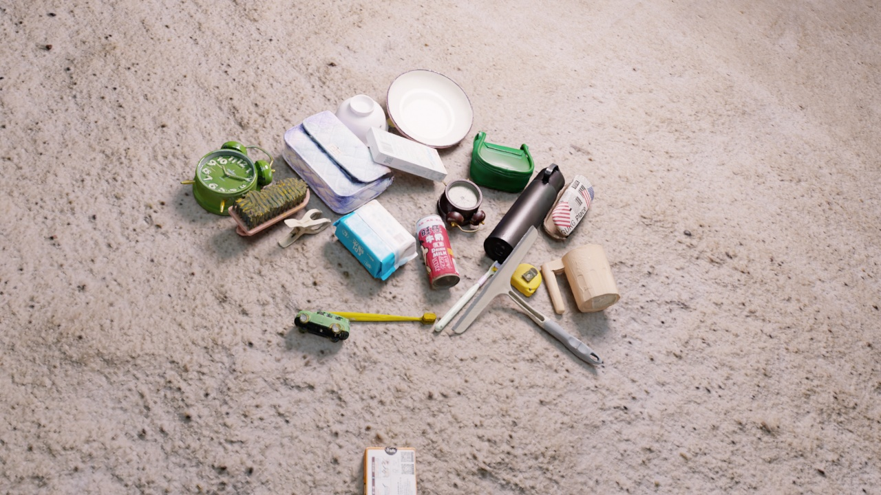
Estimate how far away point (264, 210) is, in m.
1.073
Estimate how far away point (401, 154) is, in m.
1.214
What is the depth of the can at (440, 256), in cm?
114.5
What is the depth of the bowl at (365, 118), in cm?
127.5
